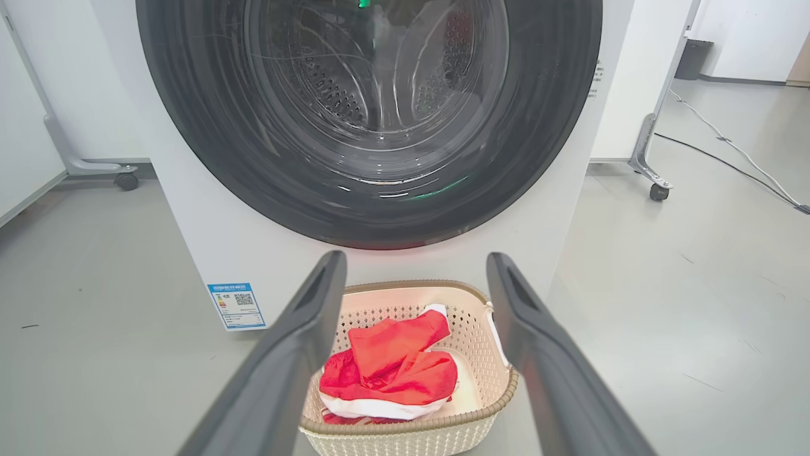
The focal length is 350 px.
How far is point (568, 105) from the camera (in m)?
0.402
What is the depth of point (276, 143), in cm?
42.8
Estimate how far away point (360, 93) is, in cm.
45.3
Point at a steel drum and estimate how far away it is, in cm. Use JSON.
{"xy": [322, 87], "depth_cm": 44.3}
